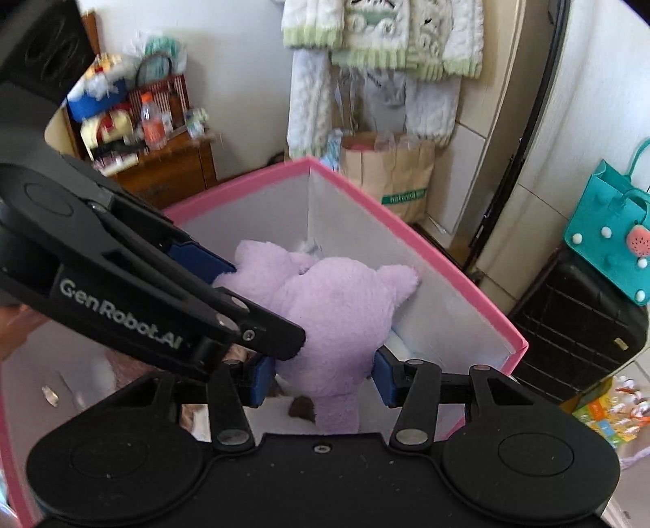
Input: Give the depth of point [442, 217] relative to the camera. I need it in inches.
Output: 45.4
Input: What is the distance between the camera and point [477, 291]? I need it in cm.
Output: 15.1
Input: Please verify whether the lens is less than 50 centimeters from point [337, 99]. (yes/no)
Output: no
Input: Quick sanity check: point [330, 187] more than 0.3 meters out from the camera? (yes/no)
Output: no
